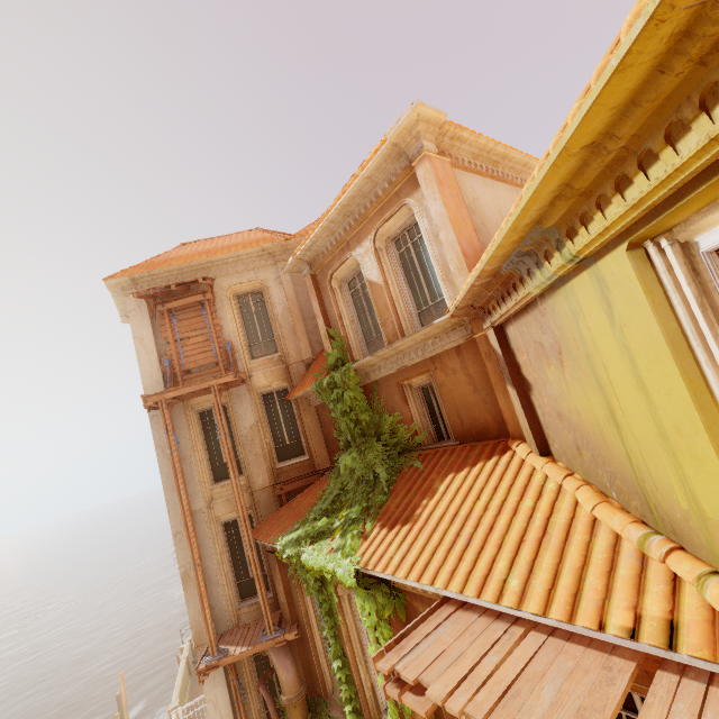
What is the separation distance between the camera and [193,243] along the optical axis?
15.8 meters

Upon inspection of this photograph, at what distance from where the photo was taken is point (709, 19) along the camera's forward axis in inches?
64.4

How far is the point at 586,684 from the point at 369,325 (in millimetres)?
8358

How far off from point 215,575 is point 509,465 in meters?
10.3

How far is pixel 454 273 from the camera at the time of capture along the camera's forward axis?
7.14 m

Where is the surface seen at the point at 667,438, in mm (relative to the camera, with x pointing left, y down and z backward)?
(-2719, 698, -3170)

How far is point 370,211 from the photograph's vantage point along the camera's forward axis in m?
8.91

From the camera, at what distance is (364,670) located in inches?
321

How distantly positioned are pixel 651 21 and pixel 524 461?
567cm

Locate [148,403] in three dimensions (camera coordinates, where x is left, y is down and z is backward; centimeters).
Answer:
(624, 131, -1065)

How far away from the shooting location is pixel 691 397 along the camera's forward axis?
280 centimetres

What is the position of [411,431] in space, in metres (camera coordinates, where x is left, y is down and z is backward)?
(-1.32, 1.83, -9.08)

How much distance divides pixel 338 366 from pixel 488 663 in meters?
7.47

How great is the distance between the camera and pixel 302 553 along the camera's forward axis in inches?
316

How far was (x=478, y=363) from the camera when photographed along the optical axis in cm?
732

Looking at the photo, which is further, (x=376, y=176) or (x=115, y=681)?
(x=115, y=681)

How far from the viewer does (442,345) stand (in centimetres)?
781

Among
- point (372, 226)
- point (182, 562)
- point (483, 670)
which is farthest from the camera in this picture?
point (182, 562)

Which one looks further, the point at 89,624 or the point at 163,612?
the point at 89,624

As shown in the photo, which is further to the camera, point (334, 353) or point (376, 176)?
point (334, 353)

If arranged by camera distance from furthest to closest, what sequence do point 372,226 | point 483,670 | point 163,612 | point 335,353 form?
point 163,612, point 335,353, point 372,226, point 483,670

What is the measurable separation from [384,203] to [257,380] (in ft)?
24.7

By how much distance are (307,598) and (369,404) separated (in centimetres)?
566
